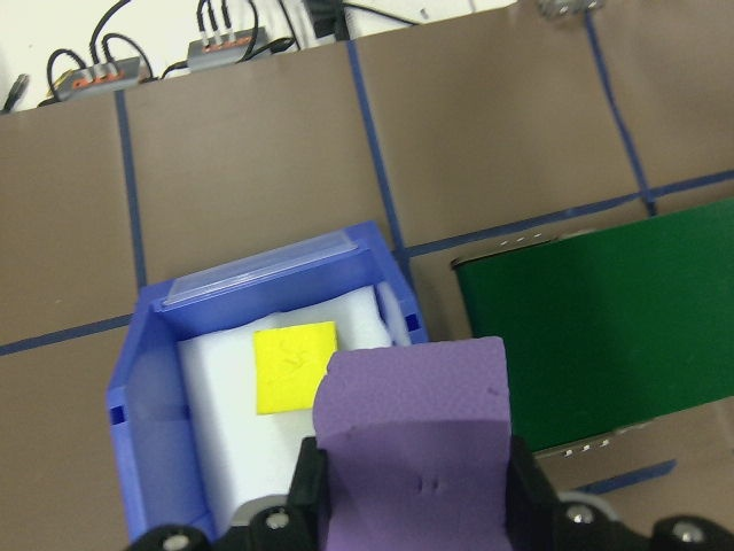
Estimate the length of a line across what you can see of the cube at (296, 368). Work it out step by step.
Actual span ≈ 6.0 cm
Opposite edges: (291, 326), (301, 410)
Span in pixels = √((301 − 291)² + (410 − 326)²) = 85 px
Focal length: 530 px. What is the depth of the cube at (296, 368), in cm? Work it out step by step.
Depth = focal length × actual span / span in pixels = 530 × 6.0 / 85 = 37.4 cm
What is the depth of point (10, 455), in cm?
45.5
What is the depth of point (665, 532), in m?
0.101
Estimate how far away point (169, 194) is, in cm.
51.7
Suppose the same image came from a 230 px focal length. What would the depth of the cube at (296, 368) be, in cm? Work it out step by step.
Depth = focal length × actual span / span in pixels = 230 × 6.0 / 85 = 16.2 cm
